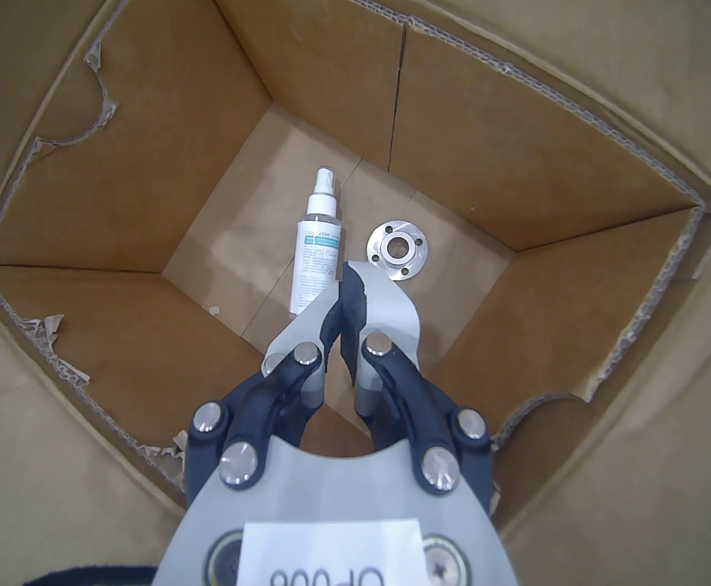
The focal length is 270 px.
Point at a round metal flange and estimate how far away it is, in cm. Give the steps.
Location: (396, 249)
Opposite edges: (375, 229), (422, 267)
Apparent span = √((422 − 375)² + (267 − 229)²) = 60 px
True span ≈ 5.6 cm
Distance = focal length × true span / apparent span = 270 × 5.6 / 60 = 25.2 cm
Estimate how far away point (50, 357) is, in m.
0.130
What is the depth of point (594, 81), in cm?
8.5
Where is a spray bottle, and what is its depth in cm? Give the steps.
Location: (319, 228)
Opposite edges: (297, 239), (339, 243)
Apparent span = √((339 − 297)² + (243 − 239)²) = 42 px
True span ≈ 3.7 cm
Distance = focal length × true span / apparent span = 270 × 3.7 / 42 = 23.8 cm
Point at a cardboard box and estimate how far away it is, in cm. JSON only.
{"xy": [156, 183], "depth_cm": 21.8}
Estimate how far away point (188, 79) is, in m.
0.188
